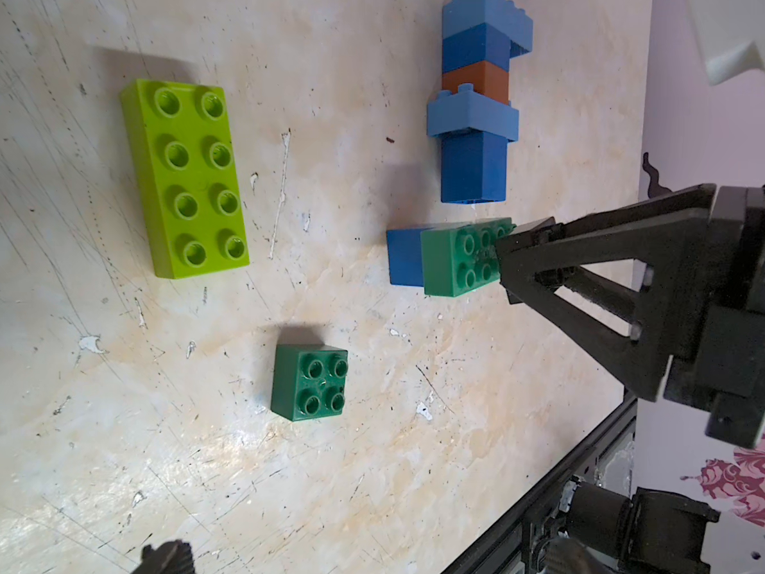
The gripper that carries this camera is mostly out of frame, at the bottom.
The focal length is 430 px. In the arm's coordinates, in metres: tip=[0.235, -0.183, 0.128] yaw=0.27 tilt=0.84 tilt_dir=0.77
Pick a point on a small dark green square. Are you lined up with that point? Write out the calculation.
Small dark green square: pixel (310, 366)
Where the gripper would land if lowered straight down: (166, 432)
Gap right in the image ≈ 0.058 m
Gap up in the image ≈ 0.020 m
Image right, in the arm's axes = (cos(yaw), sin(yaw)) = (cos(0.27), sin(0.27)) = (0.964, 0.267)
Image up, in the arm's axes = (-sin(yaw), cos(yaw)) = (-0.267, 0.964)
Move = gap right * image right + gap up * image up = 0.058 * (0.964, 0.267) + 0.020 * (-0.267, 0.964) = (0.051, 0.035) m
New position = tip + move = (0.235, -0.183) + (0.051, 0.035) = (0.286, -0.148) m
Length of the move = sqrt(0.051^2 + 0.035^2) = 0.062 m
Lined up (within 0.02 m)? 0.062 >= 0.02, so no
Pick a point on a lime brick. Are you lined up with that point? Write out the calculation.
Lime brick: pixel (177, 122)
Where the gripper would land if lowered straight down: (166, 432)
Gap right in the image ≈ 0.001 m
Gap up in the image ≈ 0.110 m
Image right, in the arm's axes = (cos(yaw), sin(yaw)) = (cos(0.27), sin(0.27)) = (0.964, 0.267)
Image up, in the arm's axes = (-sin(yaw), cos(yaw)) = (-0.267, 0.964)
Move = gap right * image right + gap up * image up = 0.001 * (0.964, 0.267) + 0.110 * (-0.267, 0.964) = (-0.028, 0.106) m
New position = tip + move = (0.235, -0.183) + (-0.028, 0.106) = (0.207, -0.077) m
Length of the move = sqrt((-0.028)^2 + 0.106^2) = 0.110 m
Lined up (within 0.02 m)? 0.110 >= 0.02, so no
